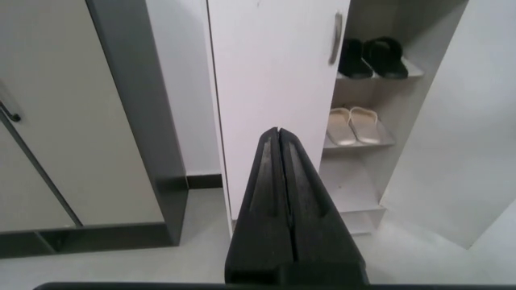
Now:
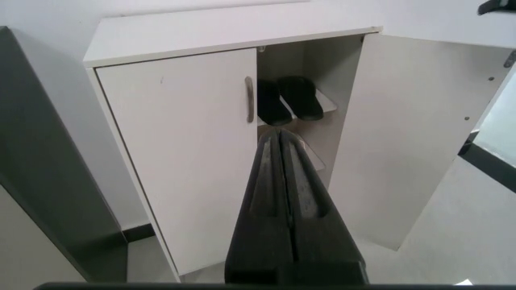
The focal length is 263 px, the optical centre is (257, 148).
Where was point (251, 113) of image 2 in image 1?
[334, 56]
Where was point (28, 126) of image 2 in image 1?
[137, 50]
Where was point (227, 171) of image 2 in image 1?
[299, 116]
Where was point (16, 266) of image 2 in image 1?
[110, 167]
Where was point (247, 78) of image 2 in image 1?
[337, 15]
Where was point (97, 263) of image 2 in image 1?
[166, 189]
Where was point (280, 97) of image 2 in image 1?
[362, 58]
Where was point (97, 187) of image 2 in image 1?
[174, 127]
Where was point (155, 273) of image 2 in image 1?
[208, 220]
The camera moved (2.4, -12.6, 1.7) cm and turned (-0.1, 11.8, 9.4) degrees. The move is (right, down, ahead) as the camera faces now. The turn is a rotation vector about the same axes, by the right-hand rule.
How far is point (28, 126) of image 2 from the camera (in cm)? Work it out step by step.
In image 1: (137, 50)
Lens distortion: small
Corrected for the turn = (137, 50) rotated by (0.1, -11.8, -9.4) degrees = (46, 65)
Disparity in y = 65 - 126 = -61 px
Pixels from centre = 65 - 148 = -83 px
Depth = (focal length * move down - pixels from centre * move ahead) / disparity = (263 * (-12.6) - (-83) * 1.7) / (-61) = (-3313.8 - (-141.1)) / (-61) = -3172.7 / (-61) = 52.0 cm
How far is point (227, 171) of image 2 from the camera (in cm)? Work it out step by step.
In image 1: (299, 116)
Lens distortion: small
Corrected for the turn = (299, 116) rotated by (0.1, -11.8, -9.4) degrees = (239, 114)
Disparity in y = 114 - 171 = -57 px
Pixels from centre = 114 - 148 = -34 px
Depth = (focal length * move down - pixels from centre * move ahead) / disparity = (263 * (-12.6) - (-34) * 1.7) / (-57) = (-3313.8 - (-57.8)) / (-57) = -3256 / (-57) = 57.1 cm
